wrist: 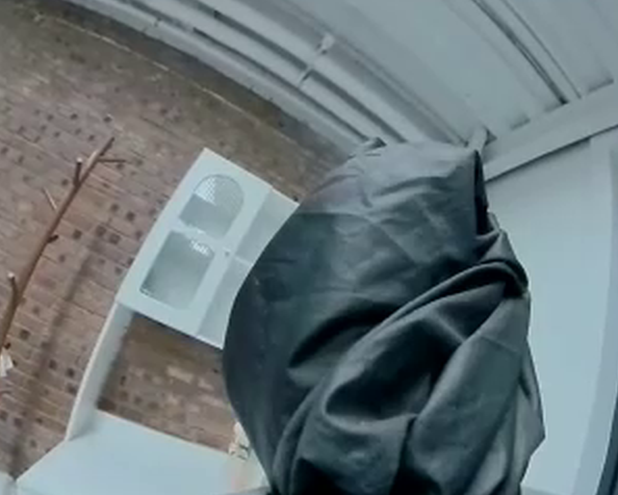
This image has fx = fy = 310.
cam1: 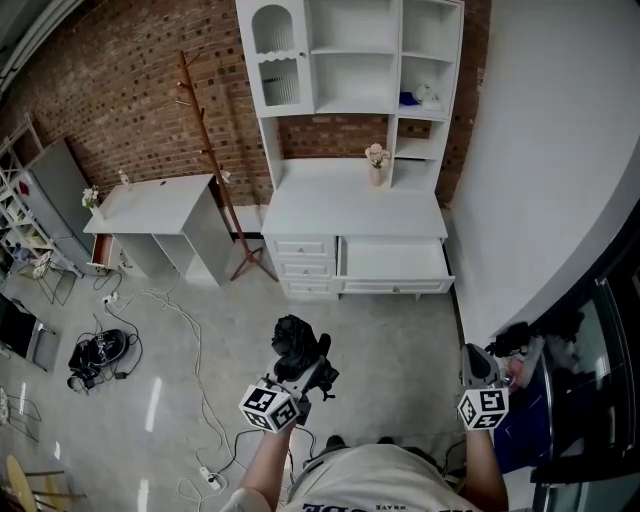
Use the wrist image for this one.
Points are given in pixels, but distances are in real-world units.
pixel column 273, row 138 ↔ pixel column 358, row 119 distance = 0.46 meters
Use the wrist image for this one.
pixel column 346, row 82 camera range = 1.45 meters
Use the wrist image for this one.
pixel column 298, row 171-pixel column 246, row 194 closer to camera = pixel column 246, row 194
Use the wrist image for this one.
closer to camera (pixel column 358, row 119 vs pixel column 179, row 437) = pixel column 179, row 437
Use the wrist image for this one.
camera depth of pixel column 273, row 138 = 1.77 meters
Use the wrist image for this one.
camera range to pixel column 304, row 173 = 1.79 meters
